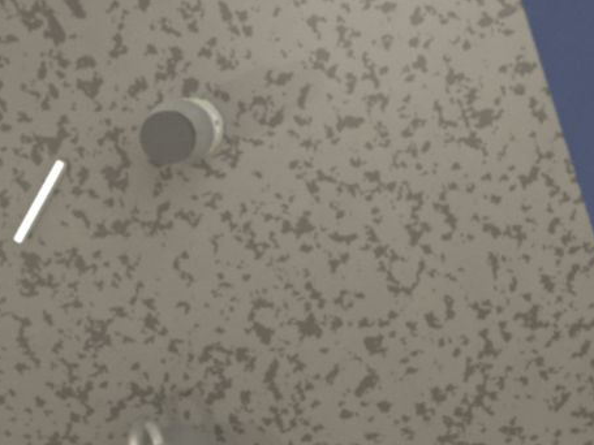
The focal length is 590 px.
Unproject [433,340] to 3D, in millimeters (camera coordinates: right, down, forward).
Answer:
(116, 101, 504)

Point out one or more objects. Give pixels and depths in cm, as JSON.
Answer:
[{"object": "bottle", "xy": [180, 134], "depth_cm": 33.7}]

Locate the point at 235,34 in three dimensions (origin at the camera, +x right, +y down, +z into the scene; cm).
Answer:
(-4.6, -14.0, 44.9)

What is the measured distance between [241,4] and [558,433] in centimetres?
45.2

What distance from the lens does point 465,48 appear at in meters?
0.455

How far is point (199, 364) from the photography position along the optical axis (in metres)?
0.505

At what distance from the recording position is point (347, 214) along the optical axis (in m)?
0.480

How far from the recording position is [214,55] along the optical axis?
0.452 meters

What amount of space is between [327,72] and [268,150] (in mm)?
74

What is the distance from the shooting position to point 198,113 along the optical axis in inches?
14.43

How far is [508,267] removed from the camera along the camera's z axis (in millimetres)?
492

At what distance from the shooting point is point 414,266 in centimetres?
49.0

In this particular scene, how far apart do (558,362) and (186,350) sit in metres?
0.320

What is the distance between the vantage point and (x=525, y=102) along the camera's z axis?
18.28 inches
